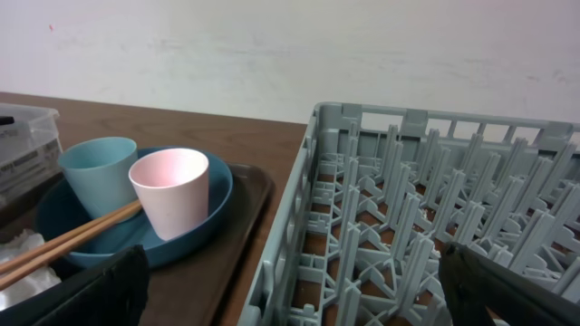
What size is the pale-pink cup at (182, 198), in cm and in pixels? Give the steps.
Actual size: about 8.9 cm
Opposite edges: (160, 151), (195, 225)
Size in pixels = sqrt((195 - 160)^2 + (225 - 151)^2) = 82 px
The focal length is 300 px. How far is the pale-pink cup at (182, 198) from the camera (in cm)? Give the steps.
Distance = focal length * actual size / size in pixels = 300 * 8.9 / 82 = 32.6 cm
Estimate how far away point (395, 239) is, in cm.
29.4
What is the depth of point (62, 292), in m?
0.064
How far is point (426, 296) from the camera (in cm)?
26.6
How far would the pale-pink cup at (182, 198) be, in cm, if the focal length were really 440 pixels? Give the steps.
Distance = focal length * actual size / size in pixels = 440 * 8.9 / 82 = 47.8 cm
